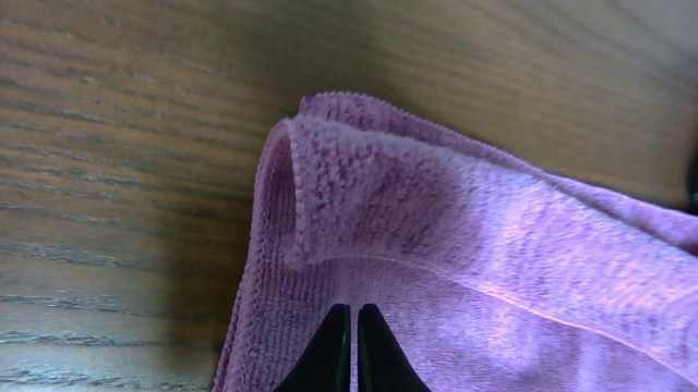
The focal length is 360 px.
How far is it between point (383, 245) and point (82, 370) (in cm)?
9.7

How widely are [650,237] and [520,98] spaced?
9.4cm

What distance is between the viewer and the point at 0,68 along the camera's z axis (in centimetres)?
9.7

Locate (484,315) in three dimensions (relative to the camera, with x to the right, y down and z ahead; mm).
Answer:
(55, 49, 147)

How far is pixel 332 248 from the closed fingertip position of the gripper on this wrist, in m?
0.026

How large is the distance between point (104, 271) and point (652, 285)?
233mm

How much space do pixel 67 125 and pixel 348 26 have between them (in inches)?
4.01

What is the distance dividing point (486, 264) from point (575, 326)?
0.218 ft

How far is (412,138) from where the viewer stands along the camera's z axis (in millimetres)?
124

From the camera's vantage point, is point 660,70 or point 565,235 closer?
point 565,235

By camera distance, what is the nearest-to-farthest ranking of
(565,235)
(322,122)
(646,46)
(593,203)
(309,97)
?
(322,122), (309,97), (565,235), (593,203), (646,46)

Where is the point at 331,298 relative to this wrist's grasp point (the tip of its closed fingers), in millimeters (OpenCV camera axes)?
(-6, 1, 25)

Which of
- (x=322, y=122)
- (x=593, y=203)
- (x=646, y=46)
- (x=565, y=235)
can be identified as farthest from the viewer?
(x=646, y=46)

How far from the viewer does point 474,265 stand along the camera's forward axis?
0.139m

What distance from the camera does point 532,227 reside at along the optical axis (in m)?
0.146

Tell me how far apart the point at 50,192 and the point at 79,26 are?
50 mm

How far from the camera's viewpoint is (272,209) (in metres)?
0.108

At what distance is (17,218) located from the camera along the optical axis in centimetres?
9.6

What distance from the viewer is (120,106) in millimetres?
107

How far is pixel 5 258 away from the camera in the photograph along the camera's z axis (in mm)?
94

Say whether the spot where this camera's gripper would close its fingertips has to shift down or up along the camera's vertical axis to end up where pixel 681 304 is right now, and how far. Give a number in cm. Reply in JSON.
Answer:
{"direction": "down", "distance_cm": 2.2}

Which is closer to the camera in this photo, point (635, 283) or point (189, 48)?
point (189, 48)

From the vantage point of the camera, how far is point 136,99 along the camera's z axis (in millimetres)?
109

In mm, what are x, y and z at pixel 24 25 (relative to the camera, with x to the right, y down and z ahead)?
(-93, -49, 99)

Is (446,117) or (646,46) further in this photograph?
(646,46)

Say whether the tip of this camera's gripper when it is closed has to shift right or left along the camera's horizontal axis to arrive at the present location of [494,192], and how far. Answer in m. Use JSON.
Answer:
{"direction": "right", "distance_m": 0.055}

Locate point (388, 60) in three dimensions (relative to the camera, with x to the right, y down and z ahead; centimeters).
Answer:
(1.5, -5.7, 14.7)
